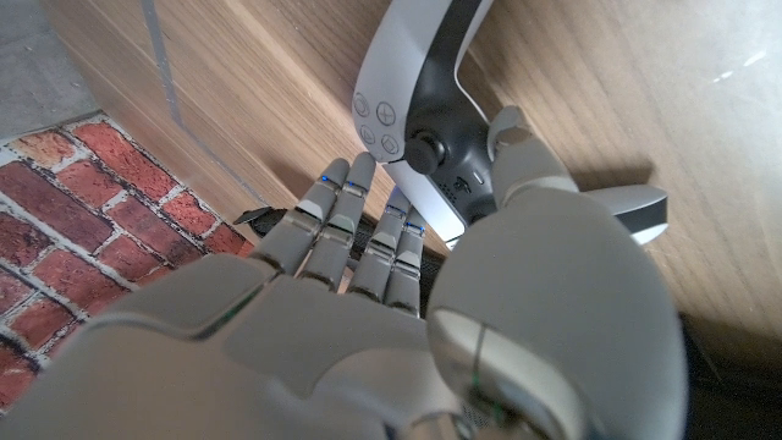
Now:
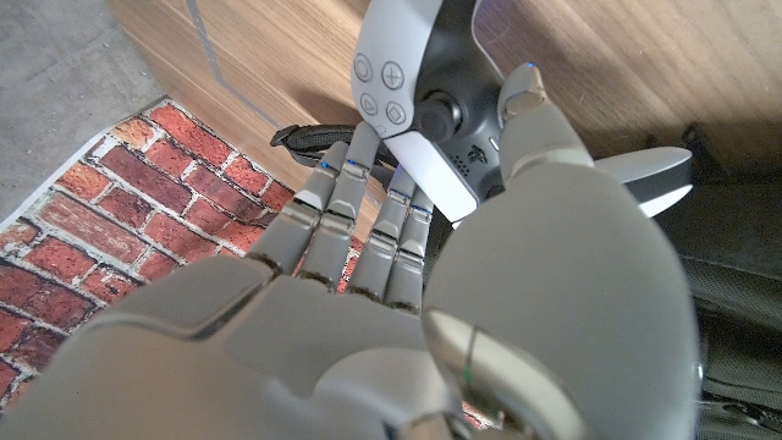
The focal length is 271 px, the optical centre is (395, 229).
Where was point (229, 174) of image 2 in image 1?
[167, 210]
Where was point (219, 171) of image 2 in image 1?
[155, 206]
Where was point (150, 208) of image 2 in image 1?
[49, 242]
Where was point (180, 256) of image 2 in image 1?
[80, 306]
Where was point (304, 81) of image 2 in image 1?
[286, 157]
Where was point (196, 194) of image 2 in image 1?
[118, 230]
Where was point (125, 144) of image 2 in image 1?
[28, 161]
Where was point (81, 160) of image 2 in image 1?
out of view
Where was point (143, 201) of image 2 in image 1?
[40, 232]
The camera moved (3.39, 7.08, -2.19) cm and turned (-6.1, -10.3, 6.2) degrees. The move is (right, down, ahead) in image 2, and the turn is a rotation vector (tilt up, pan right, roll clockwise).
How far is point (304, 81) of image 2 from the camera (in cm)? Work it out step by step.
In image 1: (286, 157)
Lens distortion: small, but non-square pixels can throw off triangulation
Depth ≈ 33.1 cm
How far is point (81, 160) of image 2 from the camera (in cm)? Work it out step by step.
In image 1: out of view, so can't triangulate
Depth ≈ 57.1 cm
